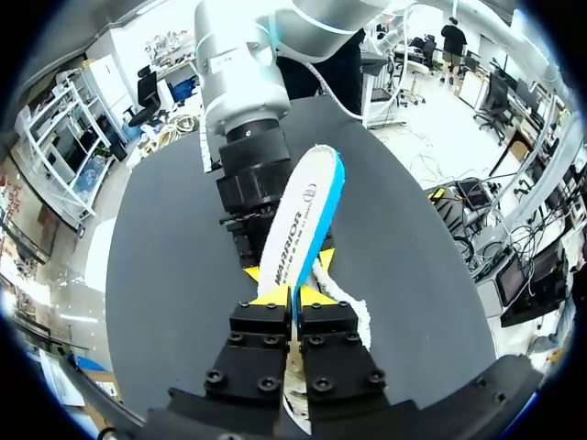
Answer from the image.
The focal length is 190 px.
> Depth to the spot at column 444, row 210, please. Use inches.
~34.1 in
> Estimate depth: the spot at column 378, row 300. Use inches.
~8.6 in
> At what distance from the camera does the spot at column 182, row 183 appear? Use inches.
~14.6 in
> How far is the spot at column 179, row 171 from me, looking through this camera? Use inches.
~15.7 in
